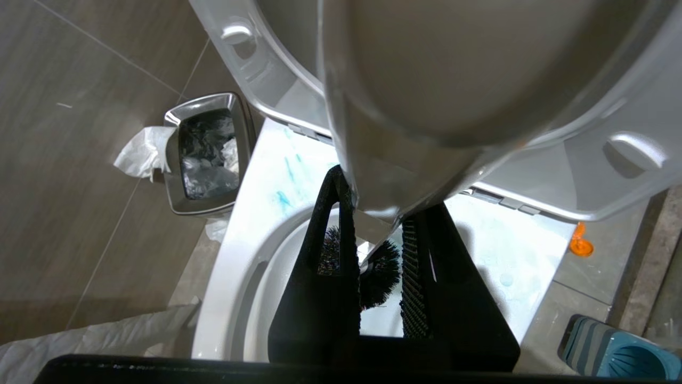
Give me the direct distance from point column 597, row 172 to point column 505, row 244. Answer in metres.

Approximately 0.148 m

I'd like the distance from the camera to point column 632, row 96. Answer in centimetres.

Approximately 19.0 cm

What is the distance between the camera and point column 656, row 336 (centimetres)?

Approximately 62.8 cm

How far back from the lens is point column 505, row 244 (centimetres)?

Approximately 39.7 cm

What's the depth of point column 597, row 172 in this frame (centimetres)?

Approximately 27.1 cm

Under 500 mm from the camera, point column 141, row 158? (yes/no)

No

